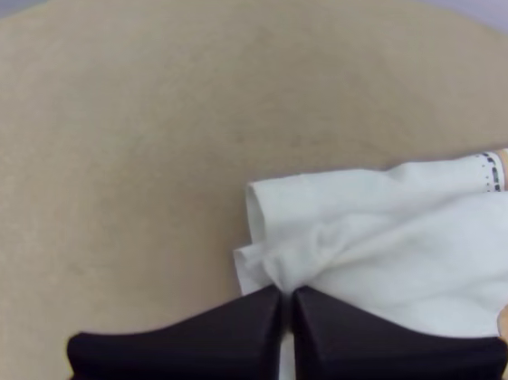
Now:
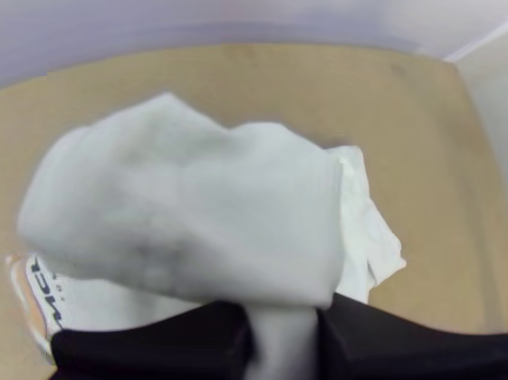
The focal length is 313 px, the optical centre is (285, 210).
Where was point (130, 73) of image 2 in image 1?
[419, 15]
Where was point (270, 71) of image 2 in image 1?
out of view
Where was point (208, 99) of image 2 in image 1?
[487, 67]
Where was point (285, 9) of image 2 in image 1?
[501, 4]
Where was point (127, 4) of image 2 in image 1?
out of view
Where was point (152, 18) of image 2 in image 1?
out of view
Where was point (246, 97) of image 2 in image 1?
out of view
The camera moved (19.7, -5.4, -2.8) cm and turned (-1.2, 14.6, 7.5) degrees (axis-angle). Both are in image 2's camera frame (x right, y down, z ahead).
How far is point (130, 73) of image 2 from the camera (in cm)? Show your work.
Same point in image 1: (419, 15)
Lens distortion: too large to triangulate
Depth ≈ 27.2 cm
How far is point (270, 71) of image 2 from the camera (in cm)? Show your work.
Same point in image 1: out of view, so can't triangulate
Depth ≈ 35.7 cm
